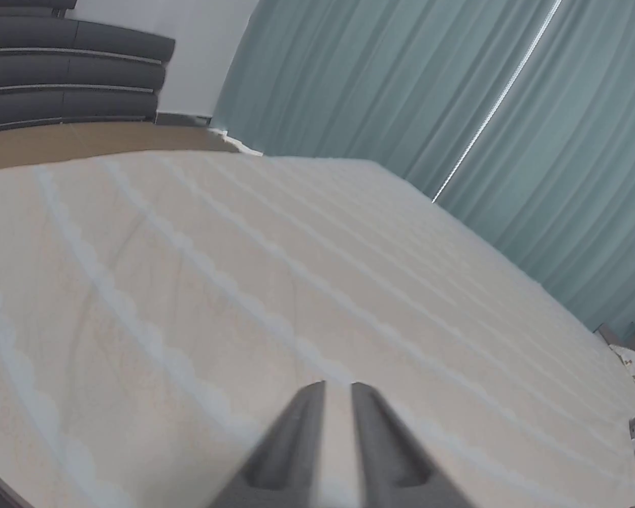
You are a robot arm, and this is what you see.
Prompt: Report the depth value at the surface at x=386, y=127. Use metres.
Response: ~1.309 meters

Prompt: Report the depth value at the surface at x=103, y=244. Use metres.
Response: ~0.177 meters

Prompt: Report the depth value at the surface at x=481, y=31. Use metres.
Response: ~0.903 meters

